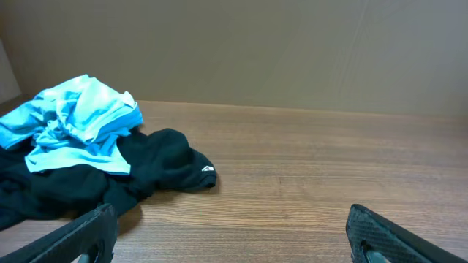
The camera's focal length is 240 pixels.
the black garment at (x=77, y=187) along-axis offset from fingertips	14.7 cm
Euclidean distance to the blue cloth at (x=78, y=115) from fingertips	33.5 cm
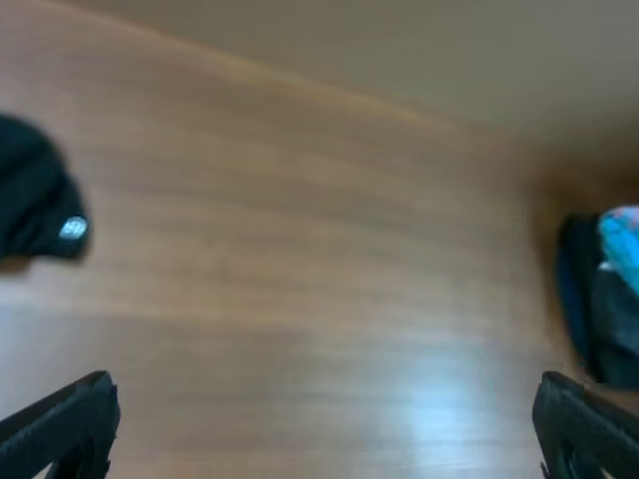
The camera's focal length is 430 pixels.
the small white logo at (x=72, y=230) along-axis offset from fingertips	31.6 cm
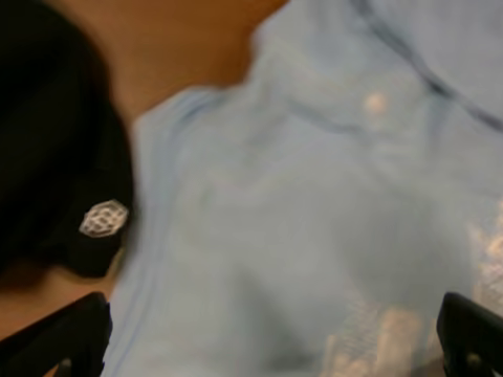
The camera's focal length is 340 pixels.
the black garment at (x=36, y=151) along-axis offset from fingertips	8.9 cm
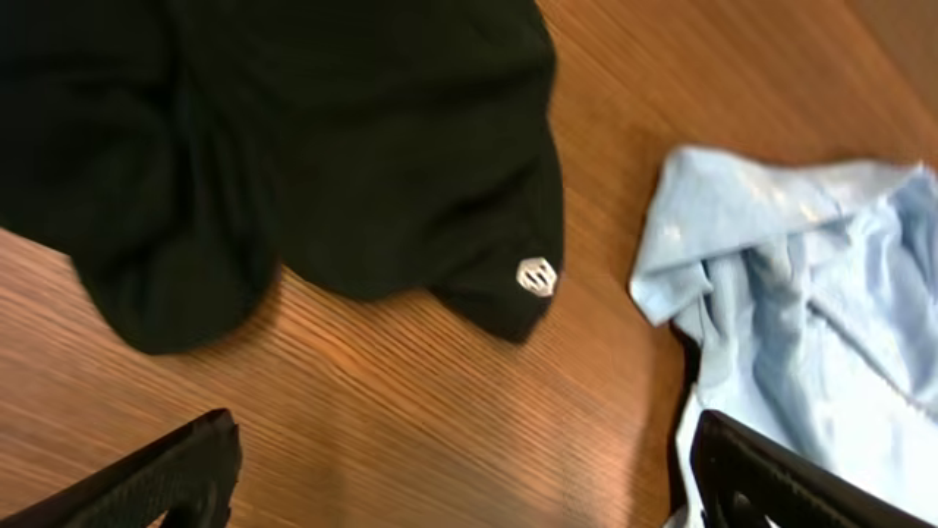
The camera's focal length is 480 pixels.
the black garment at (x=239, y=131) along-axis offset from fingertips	9.0 cm
